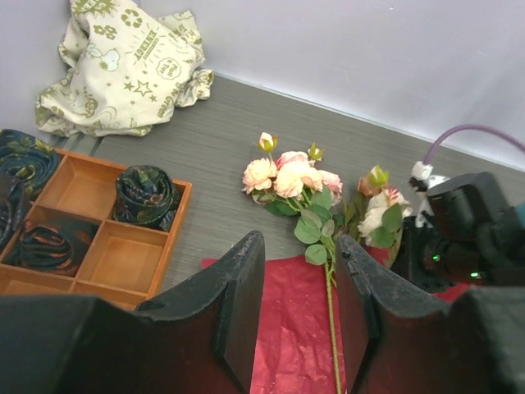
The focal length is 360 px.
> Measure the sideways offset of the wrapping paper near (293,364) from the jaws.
0.5 inches left
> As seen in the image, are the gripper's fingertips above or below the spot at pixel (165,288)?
above
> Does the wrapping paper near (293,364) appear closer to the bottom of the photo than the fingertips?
yes
